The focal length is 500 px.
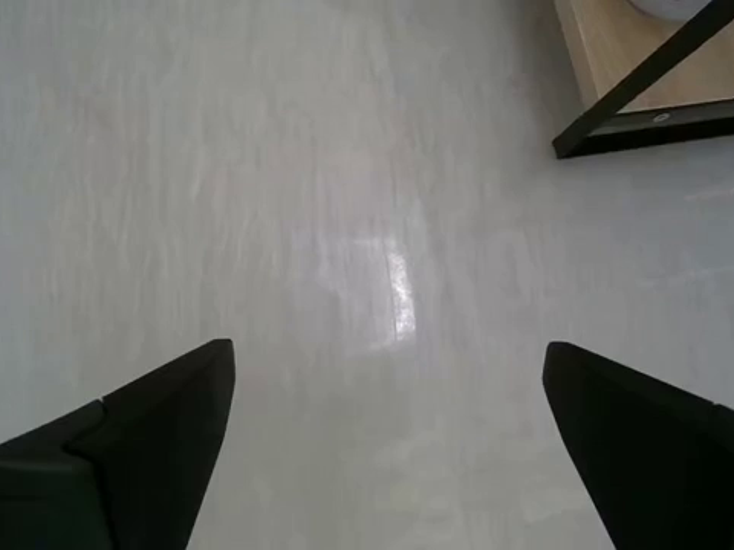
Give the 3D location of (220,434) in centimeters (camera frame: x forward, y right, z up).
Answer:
(9.6, -2.9, -3.2)

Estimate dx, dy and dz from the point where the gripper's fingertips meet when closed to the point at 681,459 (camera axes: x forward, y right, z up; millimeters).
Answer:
(-39, 38, -7)

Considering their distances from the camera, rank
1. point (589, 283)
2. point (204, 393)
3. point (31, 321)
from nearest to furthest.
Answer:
point (204, 393) → point (31, 321) → point (589, 283)

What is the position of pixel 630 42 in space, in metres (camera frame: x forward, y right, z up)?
(0.253, 0.132, 0.117)

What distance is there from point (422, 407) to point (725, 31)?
0.801 ft

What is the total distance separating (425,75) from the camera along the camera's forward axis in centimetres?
29.0

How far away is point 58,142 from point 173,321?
116mm

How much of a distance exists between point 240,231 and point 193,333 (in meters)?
0.058

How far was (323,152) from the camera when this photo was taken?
272mm

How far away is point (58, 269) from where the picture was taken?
241 millimetres

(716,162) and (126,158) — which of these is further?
(716,162)

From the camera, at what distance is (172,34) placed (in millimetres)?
274

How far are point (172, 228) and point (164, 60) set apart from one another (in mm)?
98

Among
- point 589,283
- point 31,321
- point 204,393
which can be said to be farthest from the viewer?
point 589,283

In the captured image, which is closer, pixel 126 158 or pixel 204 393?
pixel 204 393

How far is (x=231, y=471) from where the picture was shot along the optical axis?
9.11 inches

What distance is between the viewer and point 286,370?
9.65 inches

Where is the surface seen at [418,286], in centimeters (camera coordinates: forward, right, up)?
(26.3, 2.7, -0.6)

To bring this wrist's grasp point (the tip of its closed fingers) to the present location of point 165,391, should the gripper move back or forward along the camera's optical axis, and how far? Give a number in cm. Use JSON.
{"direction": "back", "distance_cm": 3.4}

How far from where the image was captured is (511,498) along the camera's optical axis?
9.63 inches

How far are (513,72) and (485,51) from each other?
0.021m

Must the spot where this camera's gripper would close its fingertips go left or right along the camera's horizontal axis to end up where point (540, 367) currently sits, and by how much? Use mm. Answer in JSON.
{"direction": "right", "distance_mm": 84}

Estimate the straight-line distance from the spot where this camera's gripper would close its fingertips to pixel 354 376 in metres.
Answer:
0.143

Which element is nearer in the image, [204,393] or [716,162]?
[204,393]

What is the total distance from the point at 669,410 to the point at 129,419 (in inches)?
3.05

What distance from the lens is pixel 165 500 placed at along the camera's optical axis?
0.073 metres

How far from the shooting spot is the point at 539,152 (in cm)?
28.9
